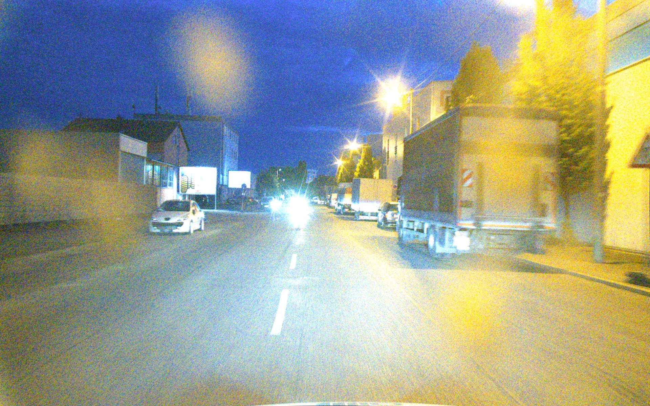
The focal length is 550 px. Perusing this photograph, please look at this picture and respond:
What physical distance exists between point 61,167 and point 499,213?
119ft

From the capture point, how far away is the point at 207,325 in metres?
6.49

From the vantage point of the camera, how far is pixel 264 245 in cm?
1844

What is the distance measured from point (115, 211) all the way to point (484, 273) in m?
25.5

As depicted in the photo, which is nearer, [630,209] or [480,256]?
[480,256]

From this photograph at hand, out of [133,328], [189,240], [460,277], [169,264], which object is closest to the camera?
[133,328]

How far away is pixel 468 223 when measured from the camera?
1348 centimetres

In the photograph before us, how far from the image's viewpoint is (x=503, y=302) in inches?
333

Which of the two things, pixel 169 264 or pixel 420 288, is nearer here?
pixel 420 288

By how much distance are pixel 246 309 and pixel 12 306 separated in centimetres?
309

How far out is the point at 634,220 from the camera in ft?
57.1

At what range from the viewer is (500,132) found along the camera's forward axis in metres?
13.6

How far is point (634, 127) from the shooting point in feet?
57.5

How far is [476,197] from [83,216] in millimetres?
21222

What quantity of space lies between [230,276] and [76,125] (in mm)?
70913

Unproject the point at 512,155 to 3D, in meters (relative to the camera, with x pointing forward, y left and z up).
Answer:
(13.52, -4.50, 1.06)

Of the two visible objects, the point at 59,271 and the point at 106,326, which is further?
the point at 59,271

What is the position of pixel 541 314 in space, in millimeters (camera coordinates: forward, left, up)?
(7530, -2905, -1508)

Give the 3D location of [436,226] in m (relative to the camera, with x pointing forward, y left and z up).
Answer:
(15.85, -3.07, -0.75)

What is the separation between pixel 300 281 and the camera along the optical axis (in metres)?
10.3

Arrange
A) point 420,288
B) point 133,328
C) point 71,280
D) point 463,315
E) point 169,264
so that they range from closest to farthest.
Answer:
point 133,328 < point 463,315 < point 420,288 < point 71,280 < point 169,264

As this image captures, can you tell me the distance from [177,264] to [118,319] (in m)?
6.11

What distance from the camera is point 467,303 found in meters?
8.29
